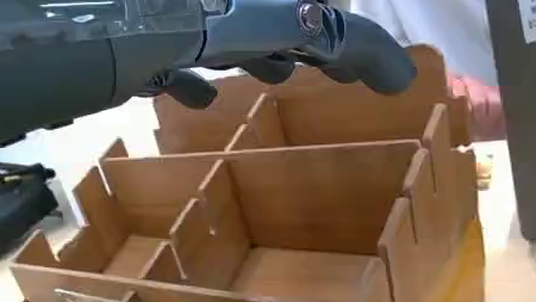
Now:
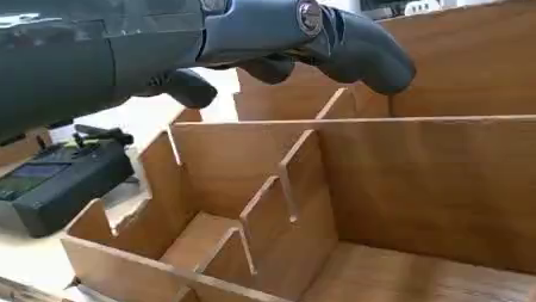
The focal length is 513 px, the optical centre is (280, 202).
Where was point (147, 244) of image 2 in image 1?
[89, 264]
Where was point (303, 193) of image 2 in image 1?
[219, 211]
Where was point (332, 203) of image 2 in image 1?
[243, 217]
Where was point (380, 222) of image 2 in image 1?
[281, 229]
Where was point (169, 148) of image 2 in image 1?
[100, 181]
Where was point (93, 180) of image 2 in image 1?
[18, 216]
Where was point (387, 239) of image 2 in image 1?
[288, 242]
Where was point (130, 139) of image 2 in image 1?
[52, 173]
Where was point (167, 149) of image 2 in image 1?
[98, 182]
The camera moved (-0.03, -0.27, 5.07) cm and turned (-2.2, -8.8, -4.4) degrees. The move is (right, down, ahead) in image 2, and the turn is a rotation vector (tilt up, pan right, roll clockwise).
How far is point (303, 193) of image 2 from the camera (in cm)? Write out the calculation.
In image 1: (219, 211)
Lens distortion: small
With the camera's turn undone = (219, 211) rotated by (2.2, 8.8, 4.4) degrees = (298, 190)
Shift in x = 298 − 303 = -5 px, too small to triangulate
Depth by eye ≈ 19.8 cm
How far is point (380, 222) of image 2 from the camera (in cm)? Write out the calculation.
In image 1: (281, 229)
Lens distortion: small
With the camera's turn undone = (281, 229) rotated by (2.2, 8.8, 4.4) degrees = (359, 213)
Shift in x = 359 − 380 = -21 px
Pixels from centre = 359 − 280 = 79 px
Depth = (focal length × move right − pixels from centre × move ahead) / shift = (513 × (-0.03) − 79 × 5.07) / (-21) = (-15.39 − 400.53) / (-21) = -415.92 / (-21) = 19.8 cm
